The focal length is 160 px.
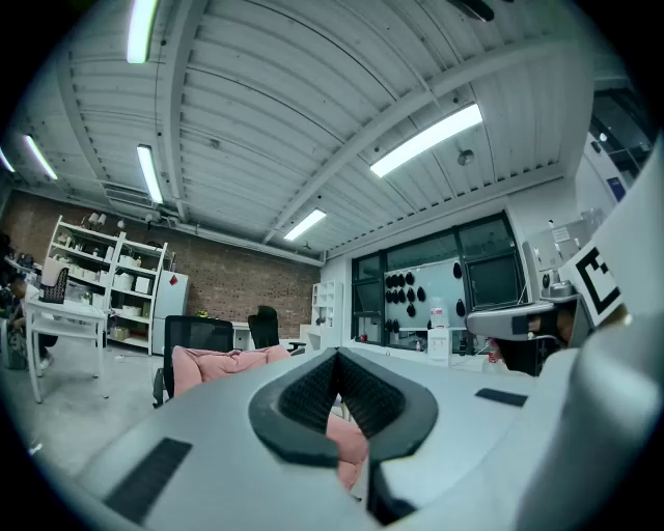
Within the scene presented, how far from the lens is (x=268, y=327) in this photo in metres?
1.800

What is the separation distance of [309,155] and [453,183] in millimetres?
2042

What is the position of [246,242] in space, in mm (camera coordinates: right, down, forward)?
(-1946, -587, 3160)

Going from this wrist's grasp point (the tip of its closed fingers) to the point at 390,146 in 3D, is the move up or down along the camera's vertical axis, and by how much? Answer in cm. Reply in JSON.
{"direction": "up", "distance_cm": 143.1}

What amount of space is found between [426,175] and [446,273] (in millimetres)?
1620

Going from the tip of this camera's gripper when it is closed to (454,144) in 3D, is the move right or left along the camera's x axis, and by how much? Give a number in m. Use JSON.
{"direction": "right", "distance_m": 1.364}

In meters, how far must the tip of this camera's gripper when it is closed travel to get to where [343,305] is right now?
3.637

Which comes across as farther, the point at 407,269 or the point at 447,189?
the point at 407,269

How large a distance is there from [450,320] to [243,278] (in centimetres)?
422.8

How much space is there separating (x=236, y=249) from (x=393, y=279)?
363.0 centimetres

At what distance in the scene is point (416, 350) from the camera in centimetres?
246.7

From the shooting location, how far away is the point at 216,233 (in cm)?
278.0

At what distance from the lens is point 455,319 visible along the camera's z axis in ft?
6.830

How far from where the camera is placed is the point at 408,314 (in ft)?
9.058

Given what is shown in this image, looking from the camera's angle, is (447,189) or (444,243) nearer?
(447,189)

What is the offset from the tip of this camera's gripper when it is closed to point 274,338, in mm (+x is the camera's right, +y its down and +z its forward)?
(-781, 845, 1729)

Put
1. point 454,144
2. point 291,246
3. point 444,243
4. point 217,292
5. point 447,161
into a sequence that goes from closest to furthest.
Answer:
point 454,144, point 447,161, point 444,243, point 217,292, point 291,246

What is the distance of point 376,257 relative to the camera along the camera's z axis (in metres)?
3.674

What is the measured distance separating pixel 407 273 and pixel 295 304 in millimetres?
2839

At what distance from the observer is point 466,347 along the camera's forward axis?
5.978 ft

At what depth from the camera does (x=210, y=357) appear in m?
0.560

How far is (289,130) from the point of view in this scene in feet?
4.229

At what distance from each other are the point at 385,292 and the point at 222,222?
3.881 metres

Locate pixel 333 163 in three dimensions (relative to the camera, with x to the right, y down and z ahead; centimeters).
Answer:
(-1.4, -119.2, 157.1)

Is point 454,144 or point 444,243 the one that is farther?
point 444,243

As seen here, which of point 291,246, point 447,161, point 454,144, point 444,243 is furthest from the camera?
point 291,246

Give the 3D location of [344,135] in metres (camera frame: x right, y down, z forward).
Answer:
(0.108, -1.415, 1.359)
